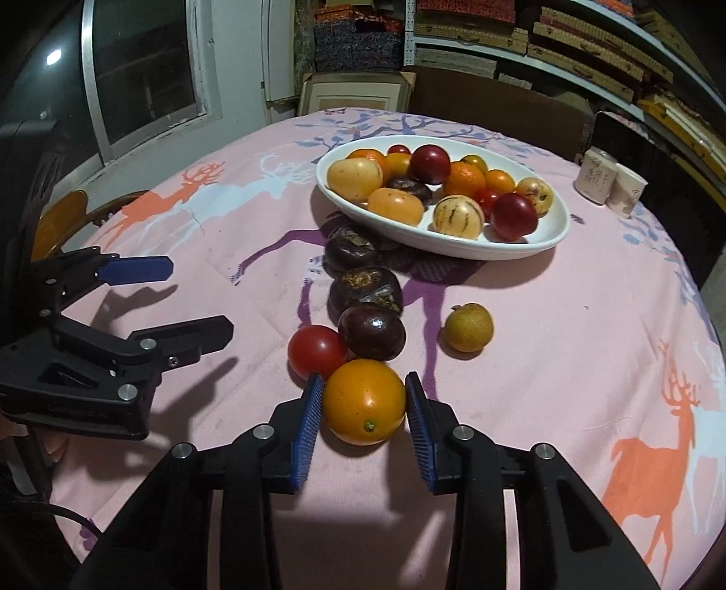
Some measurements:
<question>Quick check: how far is the spot at pixel [566, 258] from the spot at pixel [546, 218]?
Options: 0.046 m | 0.013 m | 0.030 m | 0.020 m</question>
<answer>0.046 m</answer>
<question>How far apart are the spot at pixel [434, 466] and the spot at pixel [373, 122] in real space, point to point?
Options: 0.571 m | 1.574 m | 2.612 m | 0.948 m</question>
<answer>0.571 m</answer>
<question>Find out if the spot at pixel [566, 258] is farther than 0.4 m from the camera
Options: Yes | No</question>
<answer>No</answer>
<question>What distance is there between the spot at pixel [535, 336] and the spot at pixel [234, 304]?
Options: 0.117 m | 0.205 m</question>
<answer>0.205 m</answer>
<question>Which is the more distant of the spot at pixel [434, 466] and the spot at pixel [373, 122]?
Options: the spot at pixel [373, 122] | the spot at pixel [434, 466]</question>
<answer>the spot at pixel [373, 122]</answer>
<question>what depth is the spot at pixel [535, 336] at
Options: 0.087 m | 0.161 m | 0.047 m</question>
<answer>0.161 m</answer>
